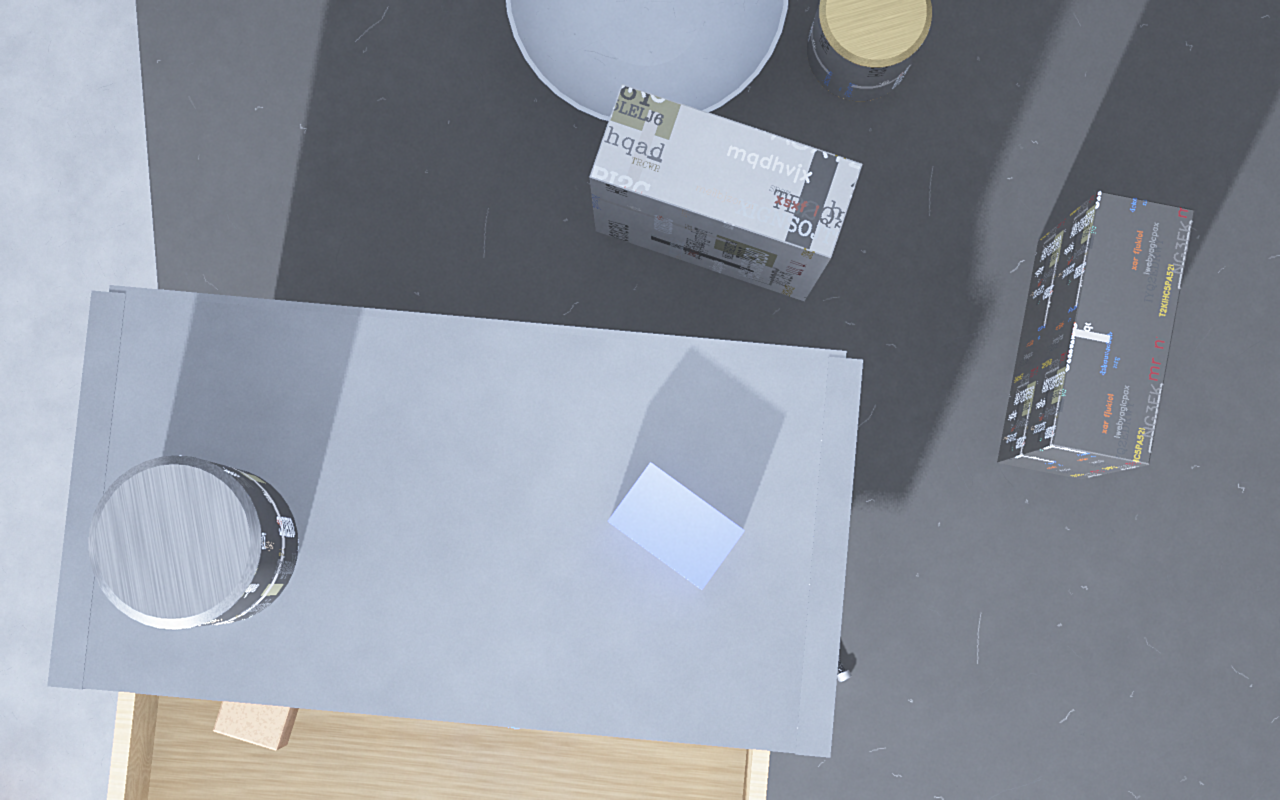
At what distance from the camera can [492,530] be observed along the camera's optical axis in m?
1.02

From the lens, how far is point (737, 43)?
1488 millimetres

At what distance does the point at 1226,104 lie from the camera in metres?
1.51

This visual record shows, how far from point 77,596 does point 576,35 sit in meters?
0.64

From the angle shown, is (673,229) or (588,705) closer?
(588,705)

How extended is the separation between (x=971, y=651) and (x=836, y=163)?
38.0cm

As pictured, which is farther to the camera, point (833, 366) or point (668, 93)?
point (668, 93)

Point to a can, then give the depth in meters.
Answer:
(191,543), 0.912 meters

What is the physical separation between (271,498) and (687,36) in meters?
0.64

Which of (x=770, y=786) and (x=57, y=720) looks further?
(x=57, y=720)

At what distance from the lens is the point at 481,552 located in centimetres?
102.1

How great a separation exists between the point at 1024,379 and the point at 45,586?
124.3 cm

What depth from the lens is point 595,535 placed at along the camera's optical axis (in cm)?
102.2

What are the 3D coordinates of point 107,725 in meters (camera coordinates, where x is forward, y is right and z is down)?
(2.267, -0.564, 0.345)

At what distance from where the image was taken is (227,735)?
1.10 metres

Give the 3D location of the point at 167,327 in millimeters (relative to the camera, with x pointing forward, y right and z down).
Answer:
(1030, -227, -35)

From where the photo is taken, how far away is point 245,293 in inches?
58.86

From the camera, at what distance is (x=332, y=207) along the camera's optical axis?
1.50m
